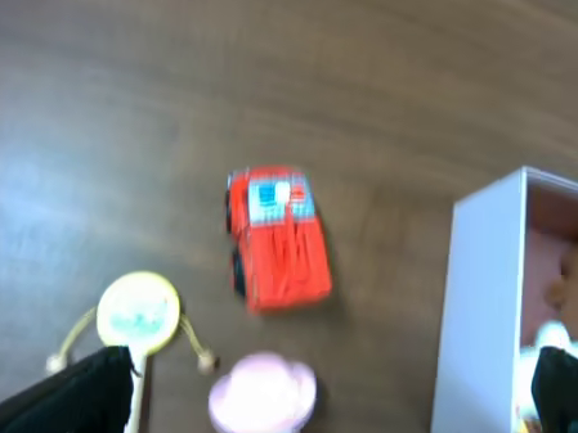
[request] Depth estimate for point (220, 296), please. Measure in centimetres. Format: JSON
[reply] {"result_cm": 30.5}
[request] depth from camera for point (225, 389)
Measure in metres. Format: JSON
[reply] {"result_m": 0.258}
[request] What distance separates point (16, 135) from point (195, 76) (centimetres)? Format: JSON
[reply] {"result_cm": 13.2}
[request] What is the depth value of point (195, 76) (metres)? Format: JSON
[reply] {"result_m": 0.347}
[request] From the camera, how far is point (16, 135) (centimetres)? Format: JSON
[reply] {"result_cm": 31.2}
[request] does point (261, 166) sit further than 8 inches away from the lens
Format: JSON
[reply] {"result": true}
